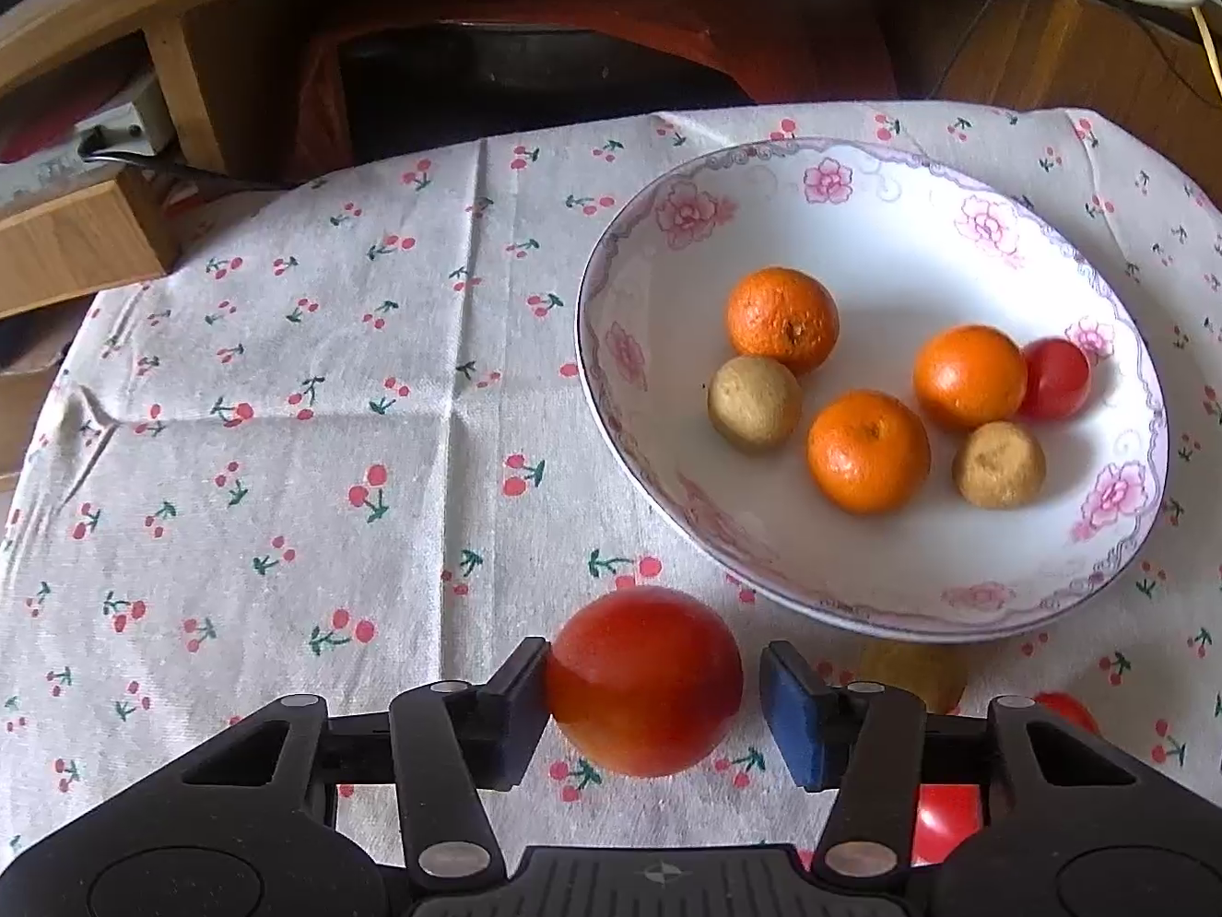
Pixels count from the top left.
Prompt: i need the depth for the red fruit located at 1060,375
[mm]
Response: 183

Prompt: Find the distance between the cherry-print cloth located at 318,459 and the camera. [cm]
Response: 19.4

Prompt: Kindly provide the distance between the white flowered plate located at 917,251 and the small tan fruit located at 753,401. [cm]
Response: 11.2

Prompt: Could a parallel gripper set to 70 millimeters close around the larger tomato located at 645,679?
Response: yep

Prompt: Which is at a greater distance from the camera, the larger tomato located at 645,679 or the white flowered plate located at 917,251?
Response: white flowered plate

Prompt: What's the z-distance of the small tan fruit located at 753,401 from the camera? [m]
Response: 0.177

